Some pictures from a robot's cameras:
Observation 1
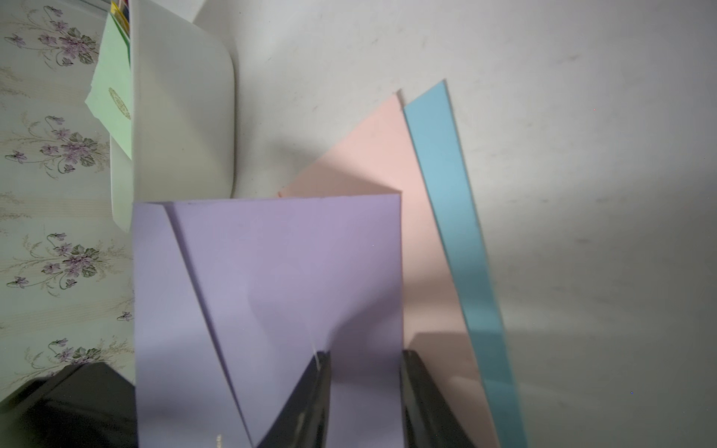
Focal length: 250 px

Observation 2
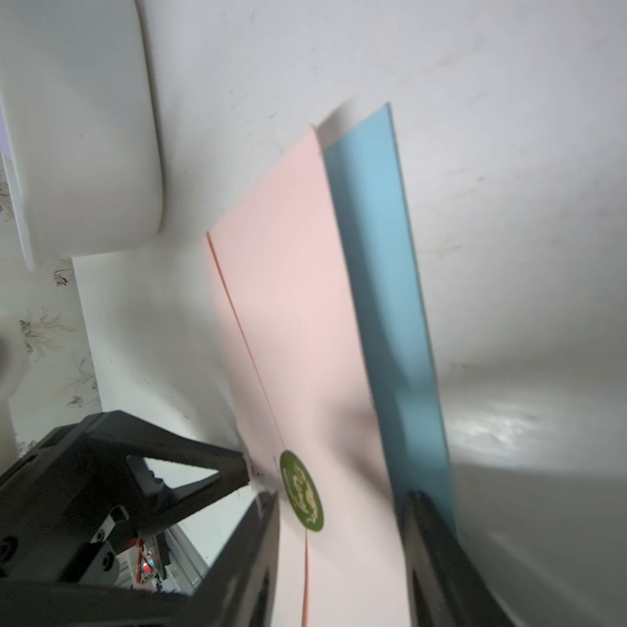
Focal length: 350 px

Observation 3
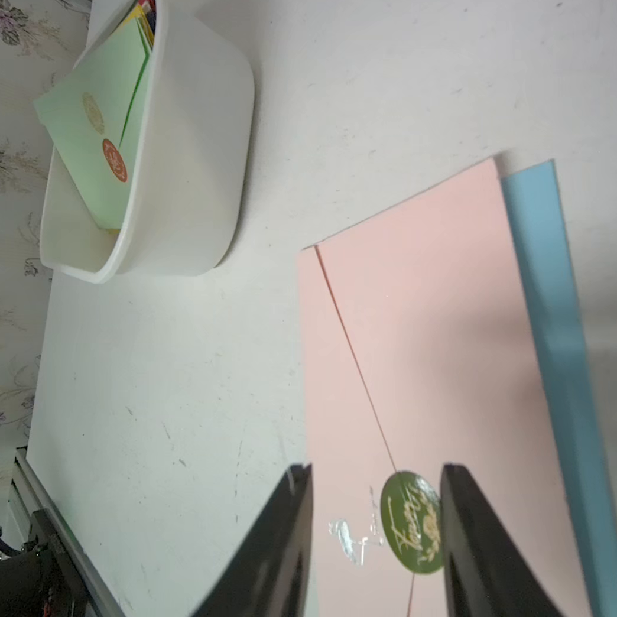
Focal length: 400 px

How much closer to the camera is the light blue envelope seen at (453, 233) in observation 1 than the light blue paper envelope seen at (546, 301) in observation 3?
36 millimeters

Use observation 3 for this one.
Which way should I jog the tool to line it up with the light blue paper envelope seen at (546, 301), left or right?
right

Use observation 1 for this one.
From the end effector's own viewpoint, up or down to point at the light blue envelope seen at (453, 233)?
up

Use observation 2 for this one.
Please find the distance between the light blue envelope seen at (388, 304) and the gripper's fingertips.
54 millimeters

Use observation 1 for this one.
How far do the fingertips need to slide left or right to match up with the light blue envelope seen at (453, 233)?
right 31 millimeters

